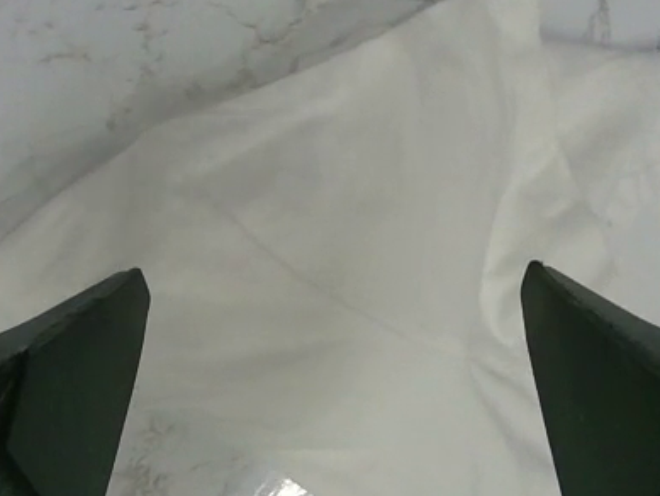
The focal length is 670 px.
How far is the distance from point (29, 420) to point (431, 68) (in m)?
0.254

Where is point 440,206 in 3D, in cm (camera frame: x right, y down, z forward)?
(5.5, -2.1, 33.0)

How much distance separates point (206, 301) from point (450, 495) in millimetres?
178

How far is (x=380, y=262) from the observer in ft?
1.044

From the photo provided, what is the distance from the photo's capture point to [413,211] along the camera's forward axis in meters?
0.323

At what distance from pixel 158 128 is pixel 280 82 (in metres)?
0.056

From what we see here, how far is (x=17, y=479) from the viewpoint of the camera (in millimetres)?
92

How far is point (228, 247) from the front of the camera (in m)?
0.280

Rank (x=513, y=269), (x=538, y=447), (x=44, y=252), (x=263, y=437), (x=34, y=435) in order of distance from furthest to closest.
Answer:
1. (x=538, y=447)
2. (x=513, y=269)
3. (x=263, y=437)
4. (x=44, y=252)
5. (x=34, y=435)

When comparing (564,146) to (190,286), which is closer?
(190,286)

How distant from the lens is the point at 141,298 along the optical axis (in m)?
0.150

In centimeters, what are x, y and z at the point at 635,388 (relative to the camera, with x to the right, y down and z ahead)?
(4.3, 2.0, 9.4)

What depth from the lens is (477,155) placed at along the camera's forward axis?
335 mm

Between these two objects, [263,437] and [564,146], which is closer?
[263,437]

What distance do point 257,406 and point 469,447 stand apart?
0.130 metres

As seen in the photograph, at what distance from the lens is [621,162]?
1.259 feet

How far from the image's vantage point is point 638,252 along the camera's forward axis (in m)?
0.410

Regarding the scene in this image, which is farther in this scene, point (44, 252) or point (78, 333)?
point (44, 252)

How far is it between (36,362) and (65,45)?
0.177 m

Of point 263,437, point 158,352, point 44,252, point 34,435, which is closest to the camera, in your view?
point 34,435

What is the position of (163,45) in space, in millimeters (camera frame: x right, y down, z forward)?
(-65, -79, 255)

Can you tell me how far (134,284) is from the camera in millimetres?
142

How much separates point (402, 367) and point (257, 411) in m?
0.078
